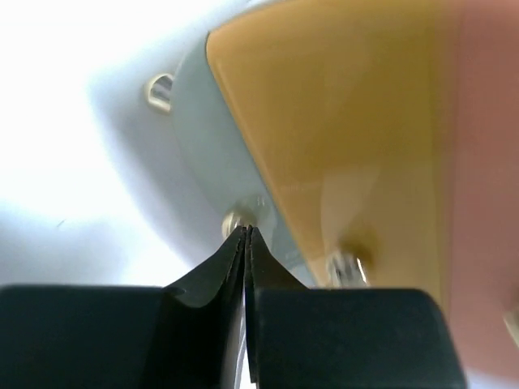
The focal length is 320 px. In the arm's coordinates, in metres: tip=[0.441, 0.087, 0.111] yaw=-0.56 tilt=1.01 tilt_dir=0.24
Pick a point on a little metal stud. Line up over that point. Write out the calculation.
Little metal stud: pixel (235, 219)
Going straight down, the gripper lands at: (141, 199)
Offset right in the picture ≈ 0.033 m
Offset up in the picture ≈ -0.009 m
Picture right, in the arm's axes = (cos(yaw), sin(yaw)) = (cos(-0.56), sin(-0.56)) = (0.847, -0.531)
Picture up, in the arm's axes = (-sin(yaw), cos(yaw)) = (0.531, 0.847)
Move = offset right × picture right + offset up × picture up = 0.033 × (0.847, -0.531) + (-0.009) × (0.531, 0.847) = (0.023, -0.025) m
Goal = tip + move = (0.441, 0.087) + (0.023, -0.025) = (0.464, 0.062) m
Distance to move = √(0.023² + (-0.025)²) = 0.034 m
Lined up already (within 0.02 m)? 0.034 ≥ 0.02, so no
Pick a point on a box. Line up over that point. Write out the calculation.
Box: pixel (340, 121)
Going straight down, the gripper lands at: (141, 199)
Offset right in the picture ≈ -0.003 m
Offset up in the picture ≈ 0.051 m
Picture right, in the arm's axes = (cos(yaw), sin(yaw)) = (cos(-0.56), sin(-0.56)) = (0.847, -0.531)
Picture up, in the arm's axes = (-sin(yaw), cos(yaw)) = (0.531, 0.847)
Move = offset right × picture right + offset up × picture up = -0.003 × (0.847, -0.531) + 0.051 × (0.531, 0.847) = (0.025, 0.045) m
Goal = tip + move = (0.441, 0.087) + (0.025, 0.045) = (0.466, 0.132) m
Distance to move = √(0.025² + 0.045²) = 0.051 m
Lined up already (within 0.02 m)? 0.051 ≥ 0.02, so no
